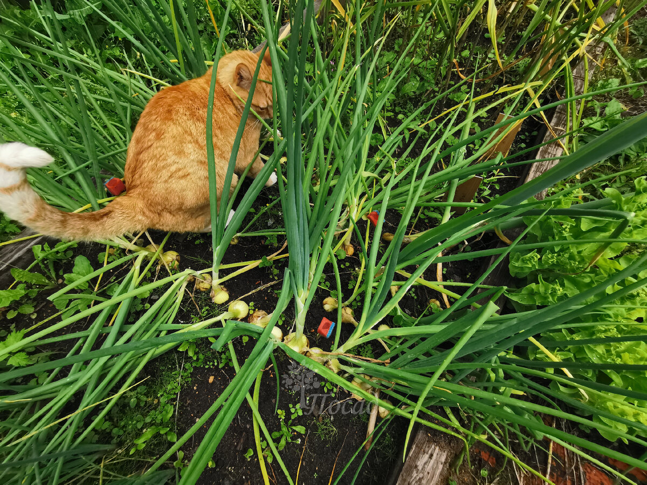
the fallen onion stem at (x=372, y=422) width: 1 cm
distance the fallen onion stem at (x=372, y=422) to the wooden plank at (x=562, y=112): 69 cm
camera depth of the wooden plank at (x=562, y=112): 66 cm
